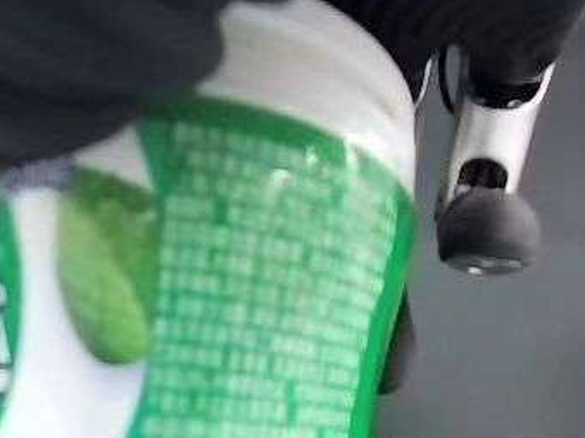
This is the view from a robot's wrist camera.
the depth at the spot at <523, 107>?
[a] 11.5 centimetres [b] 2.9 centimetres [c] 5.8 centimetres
a
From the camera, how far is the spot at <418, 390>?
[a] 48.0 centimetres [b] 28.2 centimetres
b
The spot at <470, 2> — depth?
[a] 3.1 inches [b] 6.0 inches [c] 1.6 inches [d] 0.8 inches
a
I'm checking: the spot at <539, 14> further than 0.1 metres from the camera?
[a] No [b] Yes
a
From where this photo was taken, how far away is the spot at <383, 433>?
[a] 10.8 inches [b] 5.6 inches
a
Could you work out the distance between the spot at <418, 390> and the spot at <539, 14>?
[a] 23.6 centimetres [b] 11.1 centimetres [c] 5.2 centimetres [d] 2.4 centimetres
a
